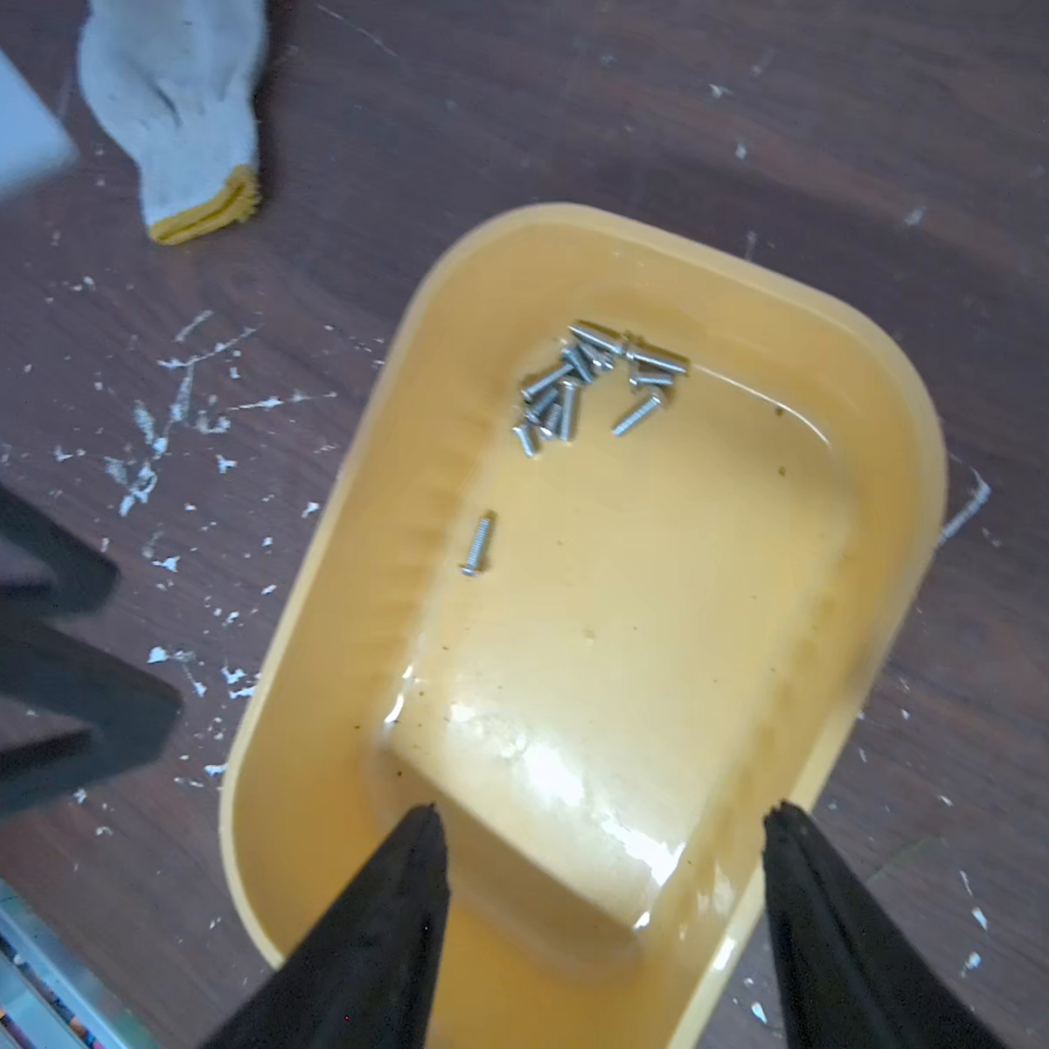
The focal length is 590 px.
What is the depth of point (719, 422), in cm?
22.2
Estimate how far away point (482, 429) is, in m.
0.244
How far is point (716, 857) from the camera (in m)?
0.213
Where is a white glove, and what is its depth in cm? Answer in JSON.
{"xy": [182, 119], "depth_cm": 28.8}
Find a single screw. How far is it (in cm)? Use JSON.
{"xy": [479, 543], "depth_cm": 24.6}
